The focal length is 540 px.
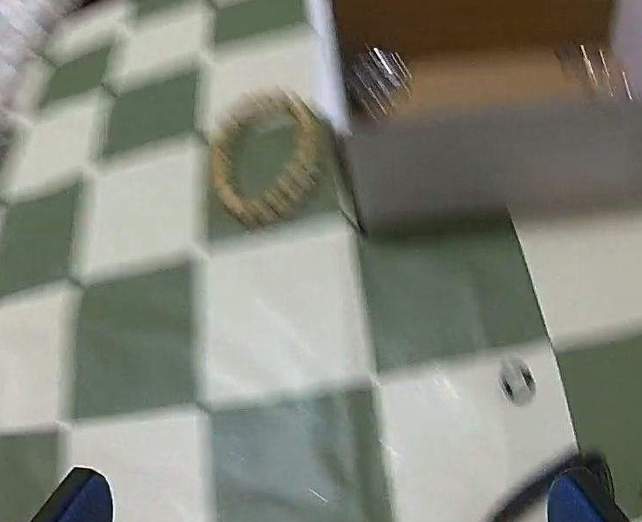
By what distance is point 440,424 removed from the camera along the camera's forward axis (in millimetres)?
200

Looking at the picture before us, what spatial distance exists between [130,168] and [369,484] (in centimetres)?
22.7

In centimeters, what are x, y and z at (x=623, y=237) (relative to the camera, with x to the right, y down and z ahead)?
(14.3, -1.4, 22.5)

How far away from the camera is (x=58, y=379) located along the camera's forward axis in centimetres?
24.4

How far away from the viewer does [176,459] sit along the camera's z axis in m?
0.213

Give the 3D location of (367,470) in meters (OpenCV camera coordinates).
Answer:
(0.018, 0.081, 0.197)

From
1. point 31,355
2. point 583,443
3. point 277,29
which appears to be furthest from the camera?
point 277,29

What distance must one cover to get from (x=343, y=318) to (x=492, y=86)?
0.162 m

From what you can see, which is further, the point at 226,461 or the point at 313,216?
the point at 313,216

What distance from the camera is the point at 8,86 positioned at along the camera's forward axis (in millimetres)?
433

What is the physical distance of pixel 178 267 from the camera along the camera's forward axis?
263mm

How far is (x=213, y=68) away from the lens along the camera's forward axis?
339 mm

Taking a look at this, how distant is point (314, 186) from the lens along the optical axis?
27.1 cm

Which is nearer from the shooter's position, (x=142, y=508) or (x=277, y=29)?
(x=142, y=508)

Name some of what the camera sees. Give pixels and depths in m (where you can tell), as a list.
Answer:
- gold beaded bracelet [268,157]
- open white cardboard box [532,144]: 0.200 m
- green-and-cream checked table [289,335]: 0.232 m

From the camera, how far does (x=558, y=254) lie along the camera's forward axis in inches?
8.95

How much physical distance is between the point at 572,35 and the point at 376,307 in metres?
0.212

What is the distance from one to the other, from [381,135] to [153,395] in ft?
0.494
